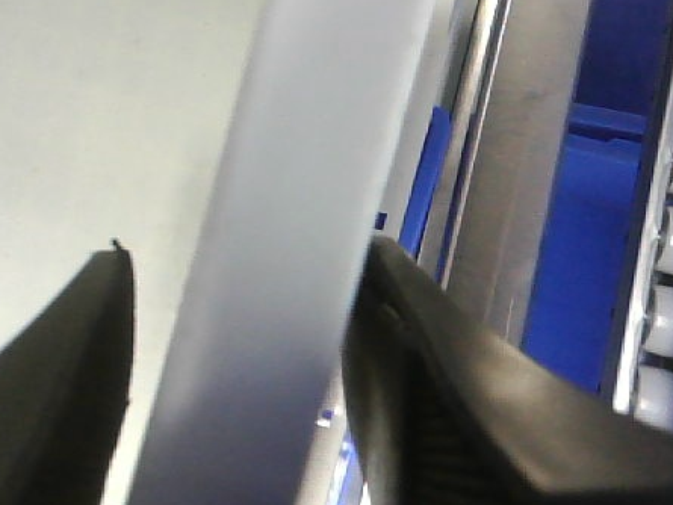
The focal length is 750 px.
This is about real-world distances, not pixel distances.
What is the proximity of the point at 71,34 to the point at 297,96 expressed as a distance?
247 mm

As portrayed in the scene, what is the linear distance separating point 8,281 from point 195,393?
0.240m

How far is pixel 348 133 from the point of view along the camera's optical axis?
8.5cm

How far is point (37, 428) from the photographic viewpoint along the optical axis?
7.2cm

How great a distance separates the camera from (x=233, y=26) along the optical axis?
11.55 inches

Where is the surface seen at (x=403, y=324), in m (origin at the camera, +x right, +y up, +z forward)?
(0.008, -0.009, 0.095)

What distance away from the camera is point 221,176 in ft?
0.283

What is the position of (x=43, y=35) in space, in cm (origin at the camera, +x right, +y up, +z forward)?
(-11.9, 8.8, 29.9)

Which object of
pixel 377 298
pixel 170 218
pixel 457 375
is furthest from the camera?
pixel 170 218

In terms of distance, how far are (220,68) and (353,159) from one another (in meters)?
0.222

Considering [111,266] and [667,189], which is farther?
[667,189]

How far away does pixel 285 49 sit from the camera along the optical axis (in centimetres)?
8.3

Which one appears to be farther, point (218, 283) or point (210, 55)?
point (210, 55)

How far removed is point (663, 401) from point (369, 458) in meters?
0.248

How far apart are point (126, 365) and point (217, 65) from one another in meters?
0.200

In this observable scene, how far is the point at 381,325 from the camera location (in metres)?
0.102

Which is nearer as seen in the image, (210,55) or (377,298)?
(377,298)

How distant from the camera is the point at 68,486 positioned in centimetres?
8.1

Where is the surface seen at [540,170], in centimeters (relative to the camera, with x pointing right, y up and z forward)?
(9.3, 3.8, 33.7)

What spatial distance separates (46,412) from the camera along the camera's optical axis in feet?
0.244

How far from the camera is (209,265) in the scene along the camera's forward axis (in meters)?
0.085

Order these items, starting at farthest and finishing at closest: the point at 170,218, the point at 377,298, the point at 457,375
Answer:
the point at 170,218 → the point at 377,298 → the point at 457,375

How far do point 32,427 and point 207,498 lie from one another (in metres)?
0.022
